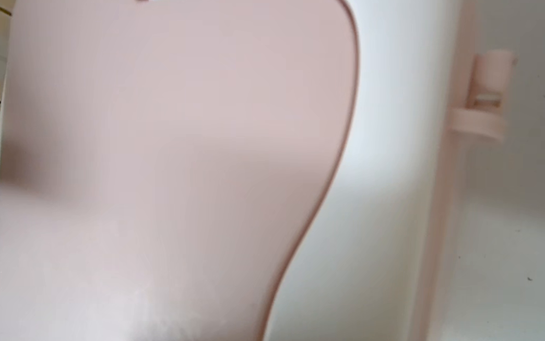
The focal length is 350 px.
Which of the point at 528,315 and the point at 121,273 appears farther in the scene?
the point at 528,315

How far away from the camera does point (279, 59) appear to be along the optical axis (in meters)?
0.078

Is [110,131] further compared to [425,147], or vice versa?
[110,131]

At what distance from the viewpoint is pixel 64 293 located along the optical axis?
10.6 centimetres

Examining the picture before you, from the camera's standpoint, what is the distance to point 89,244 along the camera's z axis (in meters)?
0.102

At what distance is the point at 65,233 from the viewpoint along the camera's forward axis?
10.7 cm

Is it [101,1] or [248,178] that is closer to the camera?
[248,178]

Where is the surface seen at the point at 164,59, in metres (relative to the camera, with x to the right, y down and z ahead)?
(-0.028, -0.027, 0.092)

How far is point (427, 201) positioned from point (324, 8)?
0.136 feet

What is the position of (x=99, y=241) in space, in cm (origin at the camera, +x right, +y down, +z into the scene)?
(-5.1, 2.0, 10.0)

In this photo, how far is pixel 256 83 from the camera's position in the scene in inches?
3.15

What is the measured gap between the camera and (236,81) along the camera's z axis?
0.271ft

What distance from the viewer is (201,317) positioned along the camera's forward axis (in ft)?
0.277

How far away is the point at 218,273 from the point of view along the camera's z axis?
0.083m

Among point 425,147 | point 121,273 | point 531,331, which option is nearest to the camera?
point 425,147

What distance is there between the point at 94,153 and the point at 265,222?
0.058 meters

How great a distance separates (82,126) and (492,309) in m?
0.209

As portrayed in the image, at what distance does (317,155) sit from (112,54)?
6.7 cm

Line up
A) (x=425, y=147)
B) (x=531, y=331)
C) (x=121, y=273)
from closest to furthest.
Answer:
1. (x=425, y=147)
2. (x=121, y=273)
3. (x=531, y=331)

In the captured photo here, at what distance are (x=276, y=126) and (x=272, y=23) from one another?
2.1 cm

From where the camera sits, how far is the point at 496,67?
0.241 ft

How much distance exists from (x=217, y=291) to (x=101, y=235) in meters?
0.042

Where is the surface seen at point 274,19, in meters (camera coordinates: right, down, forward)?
(0.000, -0.031, 0.079)
